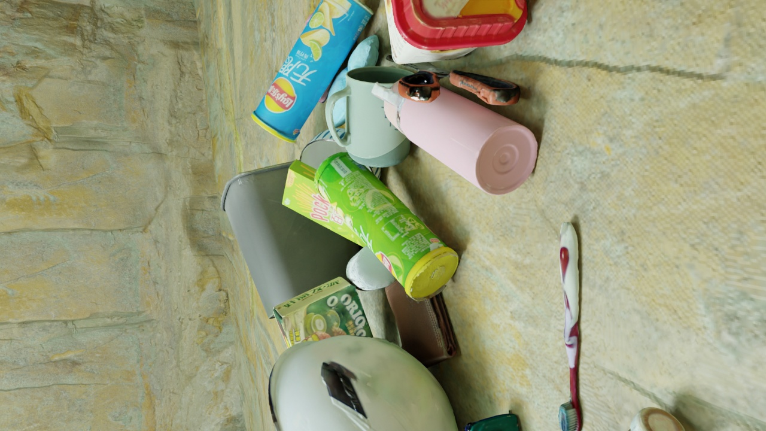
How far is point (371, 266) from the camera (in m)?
0.73
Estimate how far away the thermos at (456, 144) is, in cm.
54.0
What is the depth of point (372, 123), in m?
0.62
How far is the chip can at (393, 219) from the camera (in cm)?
66.8
